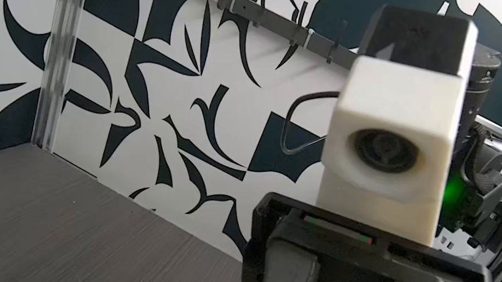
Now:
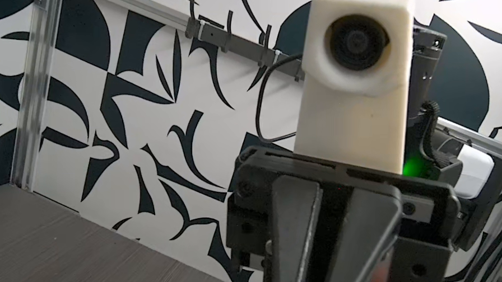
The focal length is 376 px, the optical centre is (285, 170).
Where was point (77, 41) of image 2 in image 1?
[106, 4]
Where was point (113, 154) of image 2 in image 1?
[134, 122]
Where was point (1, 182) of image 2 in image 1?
[22, 141]
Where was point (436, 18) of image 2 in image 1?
[481, 8]
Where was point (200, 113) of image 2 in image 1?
[226, 88]
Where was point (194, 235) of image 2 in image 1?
[210, 211]
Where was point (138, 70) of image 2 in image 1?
[166, 38]
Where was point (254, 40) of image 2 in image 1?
[287, 16]
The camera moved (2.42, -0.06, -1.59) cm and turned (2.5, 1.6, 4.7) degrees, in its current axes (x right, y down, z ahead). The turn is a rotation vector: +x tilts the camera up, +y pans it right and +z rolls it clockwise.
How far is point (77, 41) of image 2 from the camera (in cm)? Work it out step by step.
Same point in image 1: (106, 4)
Lens distortion: small, but non-square pixels can throw off triangulation
Depth ≈ 80.7 cm
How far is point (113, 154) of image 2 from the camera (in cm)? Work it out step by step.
Same point in image 1: (134, 122)
Lens distortion: small
With the camera's turn undone = (134, 122) rotated by (-2.5, -1.6, -4.7) degrees = (119, 151)
Disparity in x = 119 - 113 = 6 px, too small to triangulate
Depth ≈ 85.6 cm
